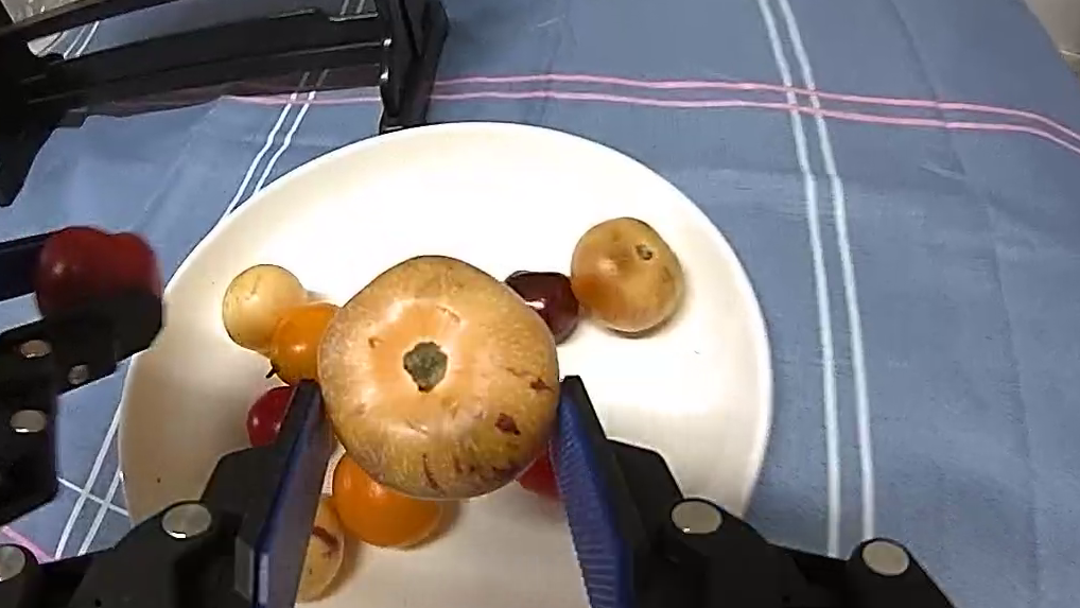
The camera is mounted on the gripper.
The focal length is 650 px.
Question: Would shifting the red fruit located at (84, 262) a little to the right in the picture bring it closer to the tan round fruit located at (438, 368) there?
Answer: yes

Question: Within the frame, could more equal-width items be lined up side by side to the left of the blue cloth located at (986, 201) than to its right?
Answer: yes

Question: Seen from behind a backlit sign showing this photo, does the red fruit located at (84, 262) appear to the left or right of the tan round fruit located at (438, 368)?
Answer: right

Question: If you rotated this photo by 180 degrees, would the red fruit located at (84, 262) be the higher of the two, compared with the tan round fruit located at (438, 368)?
Answer: no

